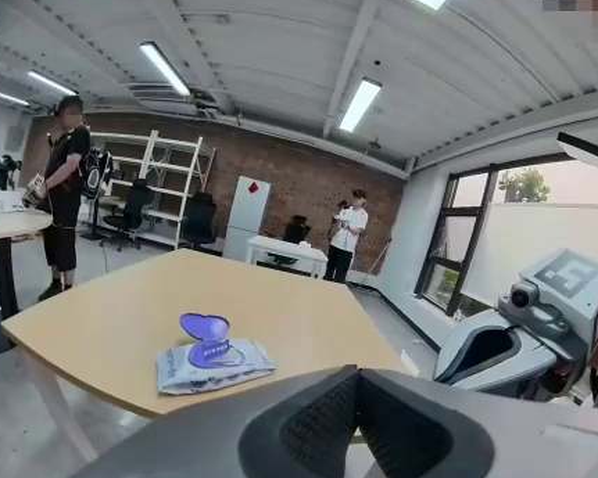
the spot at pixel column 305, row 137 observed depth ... 3.90 m
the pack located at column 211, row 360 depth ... 0.35 m
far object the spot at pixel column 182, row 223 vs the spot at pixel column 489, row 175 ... the spot at pixel column 182, row 223
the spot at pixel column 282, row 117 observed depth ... 4.06 m
